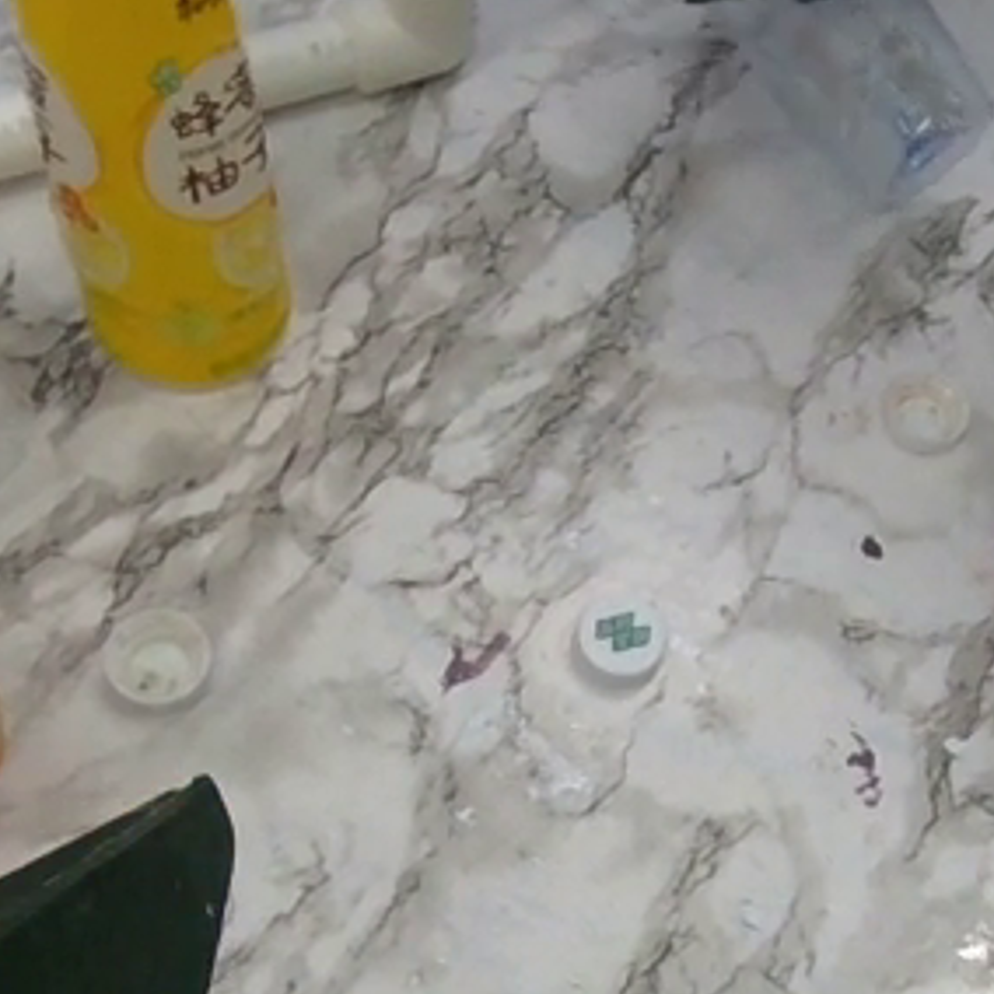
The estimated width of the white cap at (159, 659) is 0.032 m.
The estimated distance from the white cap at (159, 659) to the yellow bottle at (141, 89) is 0.168 m.
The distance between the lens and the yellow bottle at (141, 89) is 0.343 m.
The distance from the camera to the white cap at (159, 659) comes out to 0.425 m.
